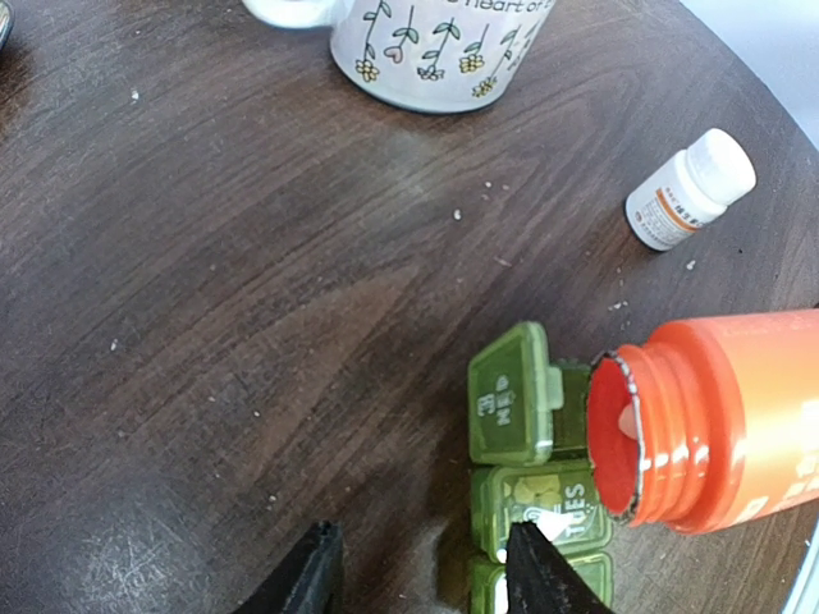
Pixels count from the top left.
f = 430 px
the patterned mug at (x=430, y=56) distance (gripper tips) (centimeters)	15
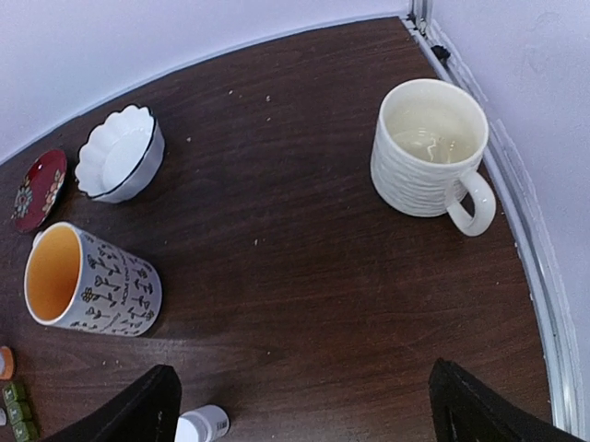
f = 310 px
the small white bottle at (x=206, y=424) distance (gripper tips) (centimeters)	18
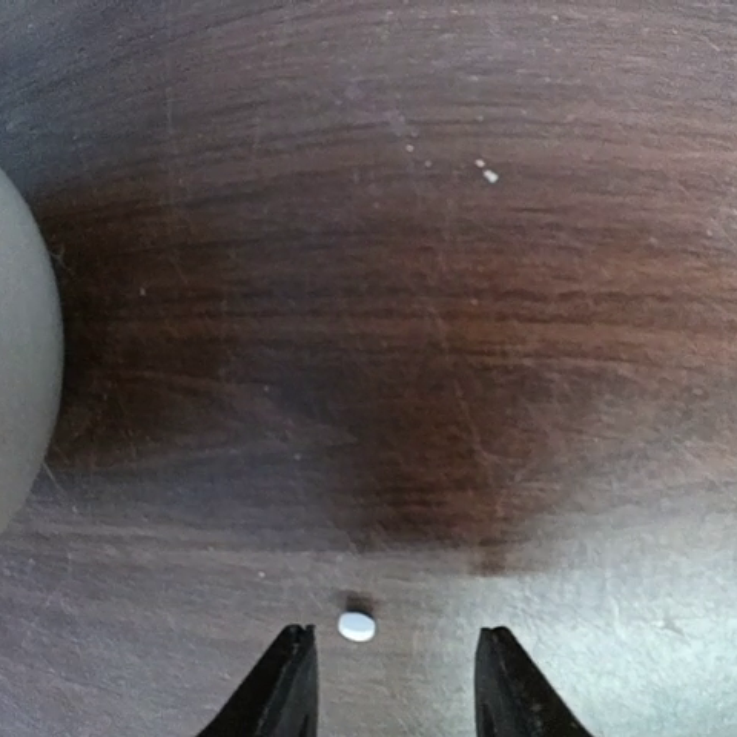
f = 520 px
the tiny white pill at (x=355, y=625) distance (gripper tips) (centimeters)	2
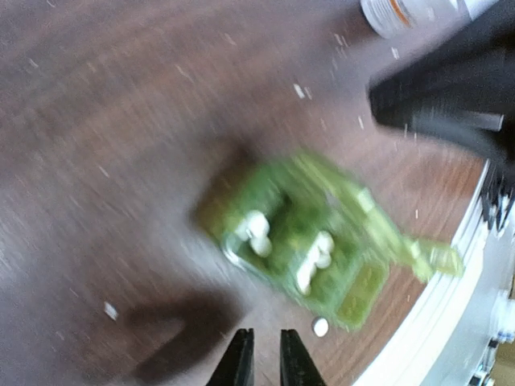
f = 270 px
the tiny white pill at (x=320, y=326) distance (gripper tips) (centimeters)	5
